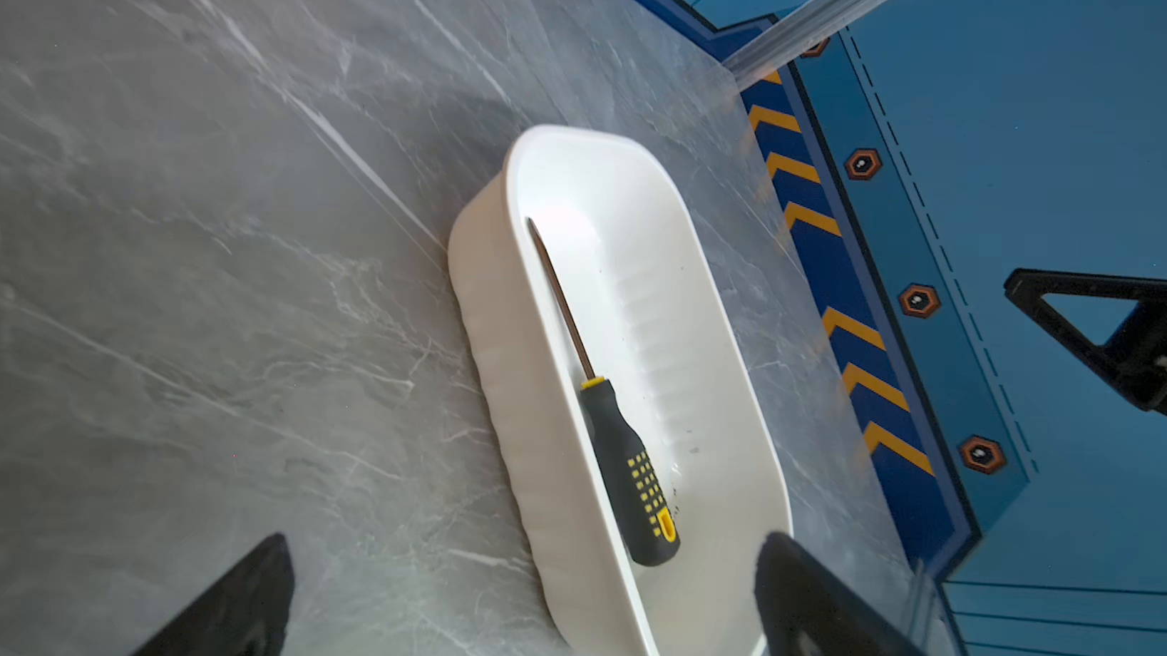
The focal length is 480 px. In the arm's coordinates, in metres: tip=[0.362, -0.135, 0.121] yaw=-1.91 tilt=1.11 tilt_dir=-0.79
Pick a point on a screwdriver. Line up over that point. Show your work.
Screwdriver: at (642, 515)
Where the gripper would land: (321, 562)
Error right in the picture ≈ 0.152 m
Error up in the picture ≈ 0.018 m
Picture right, in the arm's axes = (cos(yaw), sin(yaw)) = (cos(-1.91), sin(-1.91)) = (-0.333, -0.943)
Picture up, in the arm's axes = (-sin(yaw), cos(yaw)) = (0.943, -0.333)
Move = error right × picture right + error up × picture up = 0.152 × (-0.333, -0.943) + 0.018 × (0.943, -0.333) = (-0.034, -0.149) m
Goal = tip + move = (0.362, -0.135) + (-0.034, -0.149) = (0.328, -0.284) m
Length of the move = √((-0.034)² + (-0.149)²) = 0.153 m
Lined up to begin with (within 0.02 m)? 0.153 ≥ 0.02, so no
